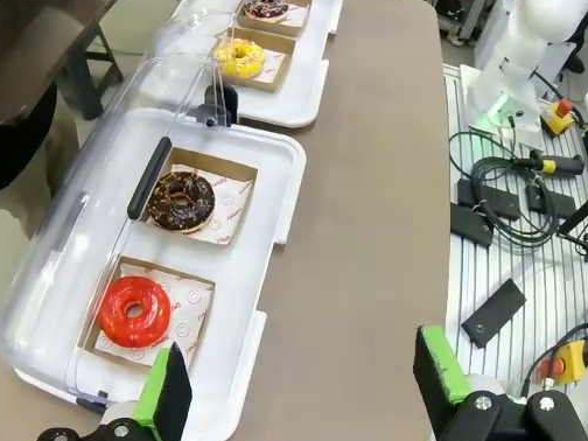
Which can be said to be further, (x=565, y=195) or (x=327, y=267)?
(x=565, y=195)

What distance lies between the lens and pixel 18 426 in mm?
413

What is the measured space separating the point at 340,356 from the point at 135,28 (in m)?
2.21

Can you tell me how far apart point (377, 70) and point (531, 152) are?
1.434 ft

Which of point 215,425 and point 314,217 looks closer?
point 215,425

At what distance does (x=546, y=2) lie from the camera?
2.086 feet

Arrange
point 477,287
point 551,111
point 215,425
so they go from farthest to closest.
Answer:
point 551,111 → point 477,287 → point 215,425

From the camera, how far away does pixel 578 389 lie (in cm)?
40.4

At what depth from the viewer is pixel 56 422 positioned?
16.81 inches

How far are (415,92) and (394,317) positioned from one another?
44.6 centimetres

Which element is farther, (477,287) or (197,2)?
(477,287)

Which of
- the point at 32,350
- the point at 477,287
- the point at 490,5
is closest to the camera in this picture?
the point at 32,350

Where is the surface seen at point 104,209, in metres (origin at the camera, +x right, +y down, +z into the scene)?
(-0.198, -0.012, 0.413)

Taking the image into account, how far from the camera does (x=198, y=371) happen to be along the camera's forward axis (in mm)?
482

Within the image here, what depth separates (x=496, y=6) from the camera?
6.541ft

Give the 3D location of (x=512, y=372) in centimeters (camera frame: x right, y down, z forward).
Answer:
(40.8, 27.7, 67.6)

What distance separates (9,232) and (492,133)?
66.63 inches

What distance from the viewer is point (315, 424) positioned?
0.48m

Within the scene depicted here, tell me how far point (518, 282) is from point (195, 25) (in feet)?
2.46

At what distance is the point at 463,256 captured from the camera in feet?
2.57

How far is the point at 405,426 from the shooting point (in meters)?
0.49

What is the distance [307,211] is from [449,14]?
2468 millimetres

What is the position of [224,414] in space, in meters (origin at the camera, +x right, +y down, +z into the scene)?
(-0.077, 0.224, 0.449)
